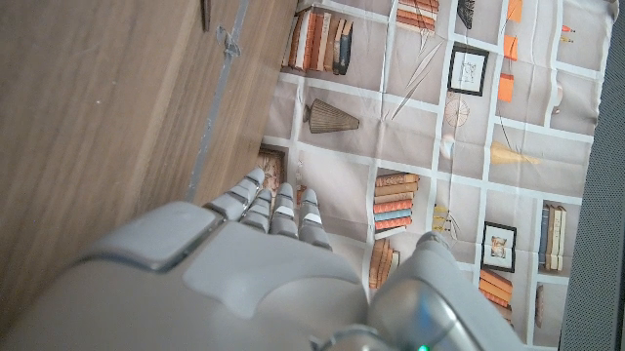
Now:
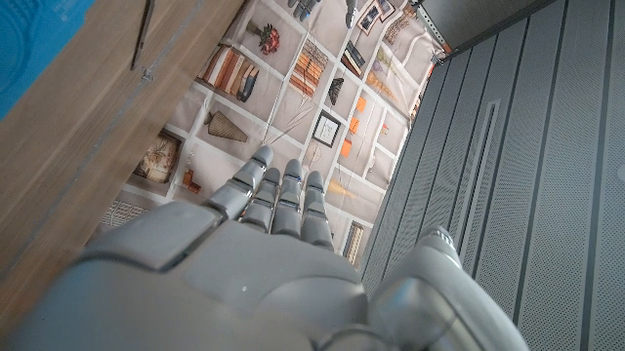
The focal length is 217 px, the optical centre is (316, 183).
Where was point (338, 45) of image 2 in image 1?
out of view
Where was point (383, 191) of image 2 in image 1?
[588, 138]
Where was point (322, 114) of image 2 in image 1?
[456, 49]
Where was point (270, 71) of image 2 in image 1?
[367, 18]
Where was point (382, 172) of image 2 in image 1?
[580, 106]
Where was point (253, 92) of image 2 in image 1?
[352, 55]
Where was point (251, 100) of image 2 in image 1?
[352, 69]
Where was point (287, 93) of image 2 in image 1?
[398, 38]
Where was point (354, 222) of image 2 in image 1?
[546, 202]
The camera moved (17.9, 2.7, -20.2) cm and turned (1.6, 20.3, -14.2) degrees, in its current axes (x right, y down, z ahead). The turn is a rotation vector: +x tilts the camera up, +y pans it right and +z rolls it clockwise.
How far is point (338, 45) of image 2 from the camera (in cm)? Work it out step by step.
In image 1: out of view, so can't triangulate
Estimated depth ≈ 87.3 cm
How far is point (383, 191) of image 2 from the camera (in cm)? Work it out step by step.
In image 1: (588, 138)
Lens distortion: small
Without the rotation = (588, 138) rotated by (-1.6, -20.3, 14.2) degrees = (448, 197)
Shift in x = 448 − 383 = 65 px
Pixels from centre = 448 − 316 = 132 px
Depth = (focal length × move right − pixels from centre × move ahead) / shift = (217 × 17.9 − 132 × (-20.2)) / 65 = (3884.3 − (-2666.4)) / 65 = 6550.7 / 65 = 100.8 cm
